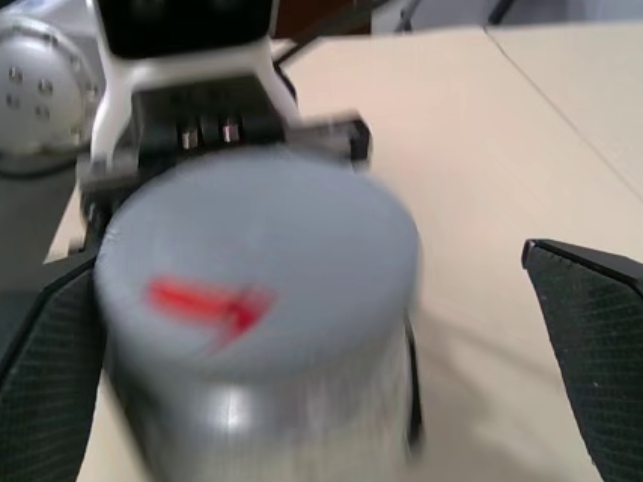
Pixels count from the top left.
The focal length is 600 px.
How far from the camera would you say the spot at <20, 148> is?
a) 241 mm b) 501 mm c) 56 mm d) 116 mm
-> a) 241 mm
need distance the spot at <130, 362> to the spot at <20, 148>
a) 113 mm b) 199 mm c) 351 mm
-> b) 199 mm
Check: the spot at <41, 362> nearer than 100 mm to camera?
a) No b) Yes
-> b) Yes
